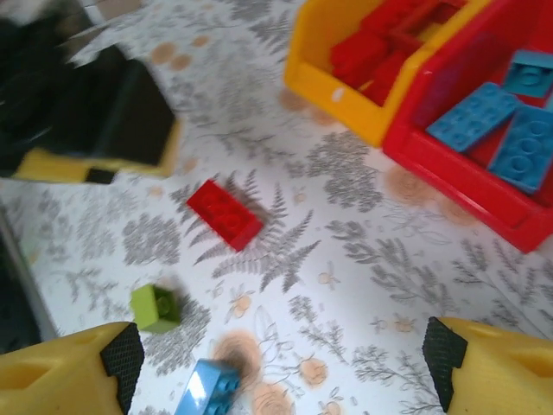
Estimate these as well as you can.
Vertical direction in the photo, the blue brick at (482, 111) to the lime green lego at (154, 307): down.
Left/right direction to push the blue brick at (482, 111) to the lime green lego at (154, 307): left.
